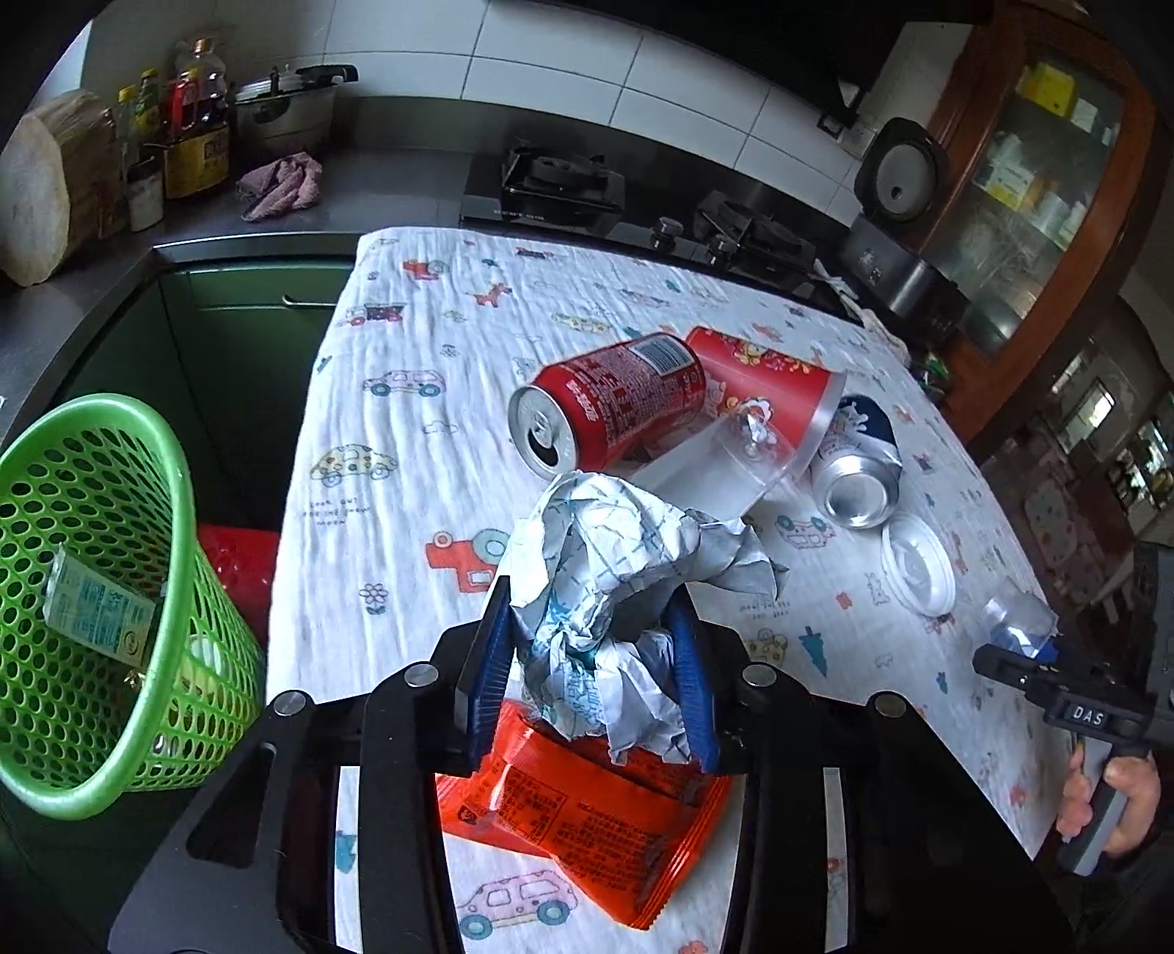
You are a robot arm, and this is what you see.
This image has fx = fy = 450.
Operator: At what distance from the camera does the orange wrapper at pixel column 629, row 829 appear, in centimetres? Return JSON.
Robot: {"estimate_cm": 12.1}
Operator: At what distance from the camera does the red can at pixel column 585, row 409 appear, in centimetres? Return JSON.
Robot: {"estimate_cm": 21.0}
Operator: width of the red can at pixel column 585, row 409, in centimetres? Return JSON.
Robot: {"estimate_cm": 5.6}
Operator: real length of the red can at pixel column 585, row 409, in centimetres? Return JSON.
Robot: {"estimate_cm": 11.8}
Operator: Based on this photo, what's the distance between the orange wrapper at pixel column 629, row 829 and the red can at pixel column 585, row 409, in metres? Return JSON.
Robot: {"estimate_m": 0.179}
